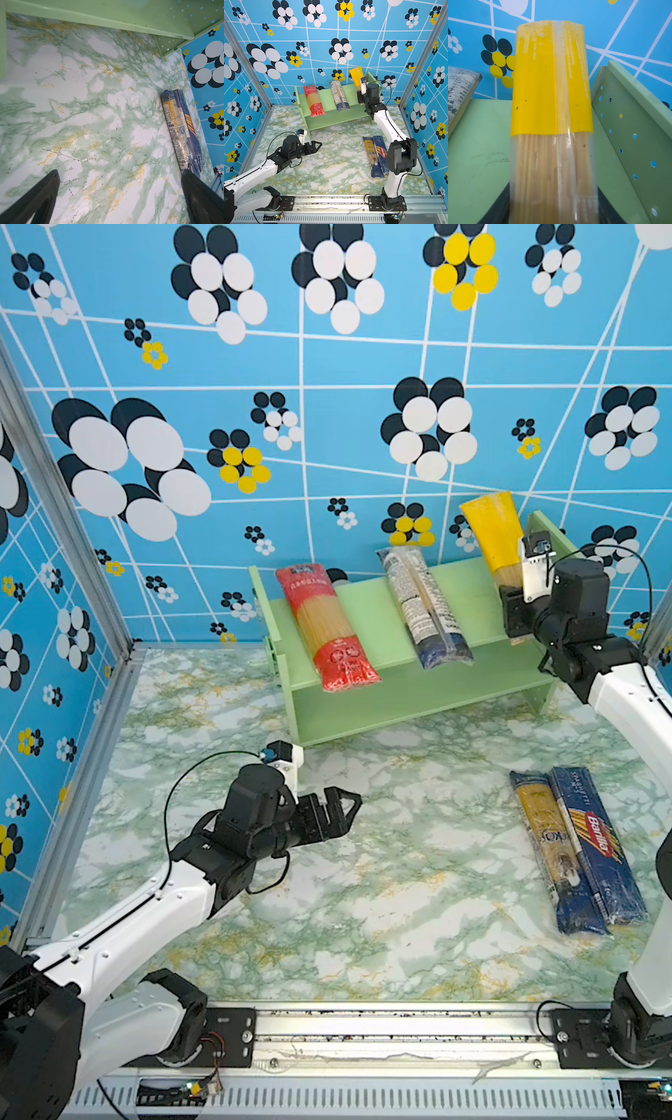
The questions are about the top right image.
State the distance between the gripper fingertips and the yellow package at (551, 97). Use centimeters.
6.0 cm
